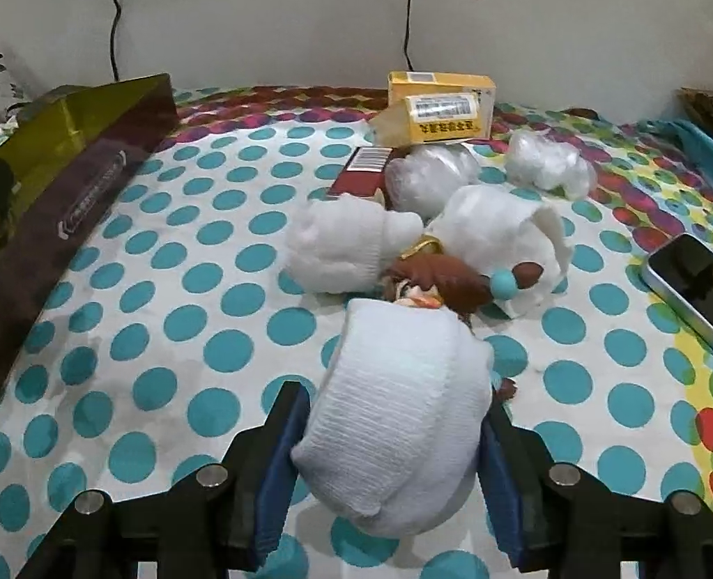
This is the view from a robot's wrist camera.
Which would the camera see as farther away: the surface at x=555, y=137 or the surface at x=298, y=280?
=> The surface at x=555, y=137 is deeper.
What depth does the camera see the surface at x=468, y=338 at?
=> About 95 mm.
The surface at x=274, y=78 from the surface at x=583, y=496, distance?
=> Roughly 500 mm in a straight line.
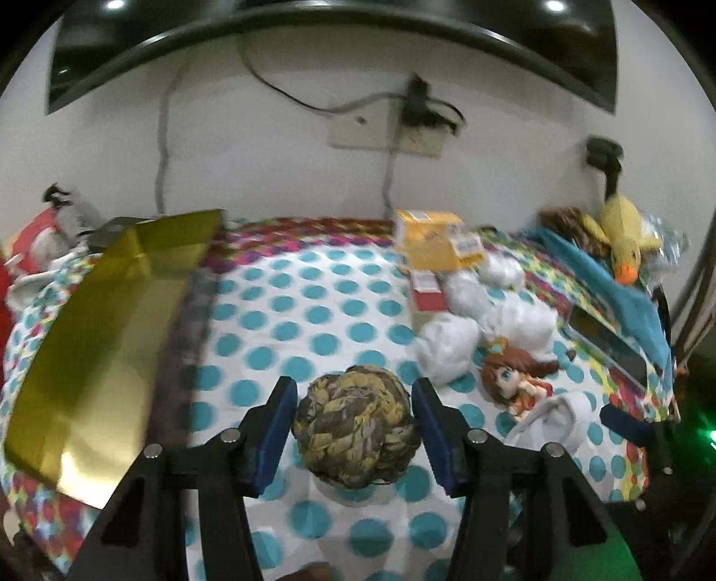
Which would the camera see as farther away: the surface at x=304, y=441 or the surface at x=366, y=316?
=> The surface at x=366, y=316 is deeper.
What depth does the camera see the surface at x=414, y=96 at?
=> About 271 mm.
The surface at x=366, y=316 from the surface at x=526, y=238, distance?
=> Roughly 409 mm in a straight line.
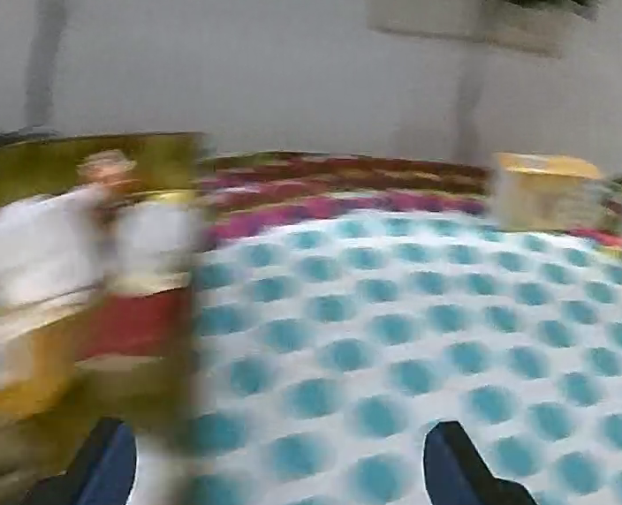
Which would the camera see as farther away: the surface at x=117, y=55 or the surface at x=83, y=304?
=> The surface at x=117, y=55 is deeper.
What depth does the camera see the surface at x=161, y=123 at?
=> About 477 mm.
The surface at x=349, y=91 from the surface at x=83, y=304, distance?
=> Roughly 306 mm in a straight line.
